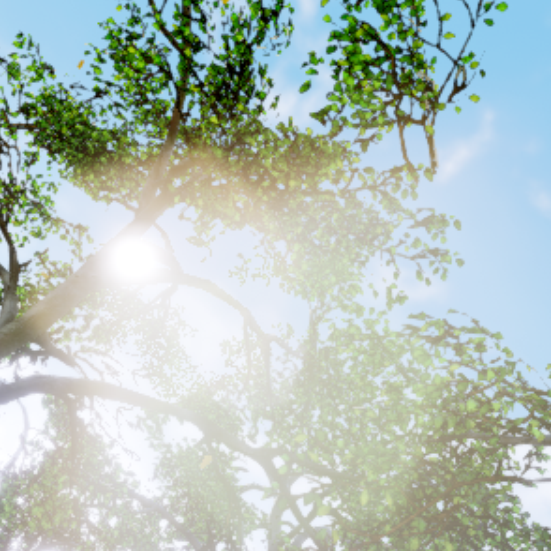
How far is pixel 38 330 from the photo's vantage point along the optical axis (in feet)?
27.5

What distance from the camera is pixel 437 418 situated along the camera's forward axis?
6022 mm

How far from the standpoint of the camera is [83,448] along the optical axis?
10.3m

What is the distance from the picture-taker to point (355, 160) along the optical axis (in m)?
8.32

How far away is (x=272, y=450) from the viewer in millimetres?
8590

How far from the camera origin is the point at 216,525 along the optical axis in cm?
1779

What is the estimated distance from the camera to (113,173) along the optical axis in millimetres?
13543

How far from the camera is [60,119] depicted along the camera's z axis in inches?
506
